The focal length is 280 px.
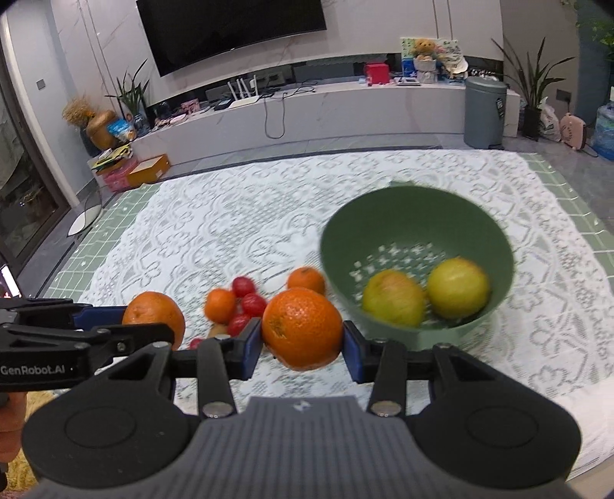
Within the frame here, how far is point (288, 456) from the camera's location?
4.0cm

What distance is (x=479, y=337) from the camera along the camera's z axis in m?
0.252

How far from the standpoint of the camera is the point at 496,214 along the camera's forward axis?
1.233 ft

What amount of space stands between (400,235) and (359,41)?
173.0 cm

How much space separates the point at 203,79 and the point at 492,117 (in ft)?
6.266

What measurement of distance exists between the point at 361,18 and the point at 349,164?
1.515 m

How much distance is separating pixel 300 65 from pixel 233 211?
1667mm

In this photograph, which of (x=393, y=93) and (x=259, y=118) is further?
(x=259, y=118)

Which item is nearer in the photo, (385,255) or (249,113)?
(385,255)

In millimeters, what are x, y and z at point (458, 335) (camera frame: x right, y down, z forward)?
(116, 57, 187)

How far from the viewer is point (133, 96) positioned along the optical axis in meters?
1.710

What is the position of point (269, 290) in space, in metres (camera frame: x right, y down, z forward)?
(-0.041, 0.041, 0.362)

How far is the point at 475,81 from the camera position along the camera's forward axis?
1.117 m

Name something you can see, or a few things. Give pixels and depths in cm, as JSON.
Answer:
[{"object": "table", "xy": [537, 307], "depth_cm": 25.3}]

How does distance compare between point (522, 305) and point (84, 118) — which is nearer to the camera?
point (522, 305)

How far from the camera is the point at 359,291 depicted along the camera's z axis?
1.086 ft

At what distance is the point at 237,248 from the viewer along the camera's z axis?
17.24 inches

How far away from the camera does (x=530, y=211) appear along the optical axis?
0.362 m
